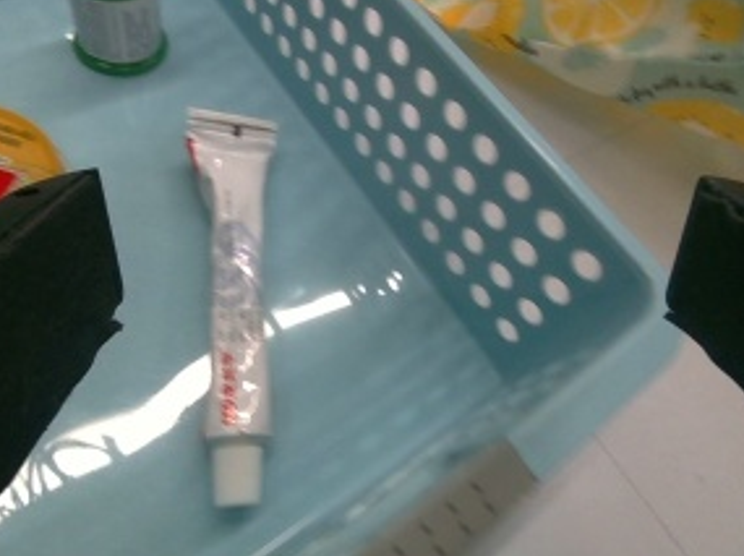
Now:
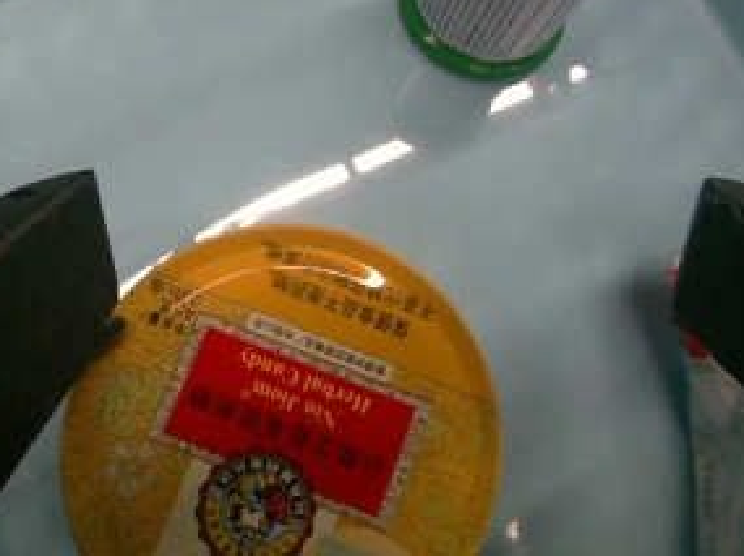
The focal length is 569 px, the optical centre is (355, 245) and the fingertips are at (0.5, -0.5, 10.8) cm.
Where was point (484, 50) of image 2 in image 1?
[105, 55]
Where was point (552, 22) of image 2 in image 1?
[131, 37]
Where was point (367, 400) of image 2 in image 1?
out of view
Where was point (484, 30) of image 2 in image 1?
[99, 42]
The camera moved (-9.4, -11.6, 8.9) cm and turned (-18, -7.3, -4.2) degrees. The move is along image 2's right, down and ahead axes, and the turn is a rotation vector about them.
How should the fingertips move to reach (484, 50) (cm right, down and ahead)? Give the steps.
Same point in image 1: (105, 55)
Lens distortion: small
With the camera's turn undone = (105, 55) rotated by (18, 7.3, 4.2) degrees = (175, -178)
Shift in x = 175 - 484 = -309 px
Pixels from centre = 175 - 355 = -180 px
Depth = (focal length * move right - pixels from centre * move ahead) / shift = (569 * (-9.4) - (-180) * 8.9) / (-309) = (-5348.6 - (-1602)) / (-309) = -3746.6 / (-309) = 12.1 cm
Right of the camera = (x - centre x) * depth / focal length = (484 - 355) * 12.1 / 569 = 2.7 cm
Down from the camera = (y - centre y) * depth / focal length = (50 - 245) * 12.1 / 569 = -4.1 cm
From the fingertips = (right, down, depth) - fingertips = (2.7, -4.1, 12.1) - (0.5, -0.5, 10.8) = (2.2, -3.6, 1.3) cm
If I closed now, would that point be between the fingertips? no
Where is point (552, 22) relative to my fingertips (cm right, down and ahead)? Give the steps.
Same point in image 1: (131, 37)
Lens distortion: small
With the camera's turn undone = (131, 37) rotated by (18, 7.3, 4.2) degrees = (202, -202)
Shift in x = 202 - 552 = -350 px
Pixels from centre = 202 - 355 = -153 px
Depth = (focal length * move right - pixels from centre * move ahead) / shift = (569 * (-9.4) - (-153) * 8.9) / (-350) = (-5348.6 - (-1361.7)) / (-350) = -3986.9 / (-350) = 11.4 cm
Right of the camera = (x - centre x) * depth / focal length = (552 - 355) * 11.4 / 569 = 3.9 cm
Down from the camera = (y - centre y) * depth / focal length = (22 - 245) * 11.4 / 569 = -4.5 cm
From the fingertips = (right, down, depth) - fingertips = (3.9, -4.5, 11.4) - (0.5, -0.5, 10.8) = (3.4, -4.0, 0.6) cm
If I closed now, would that point be between the fingertips? no
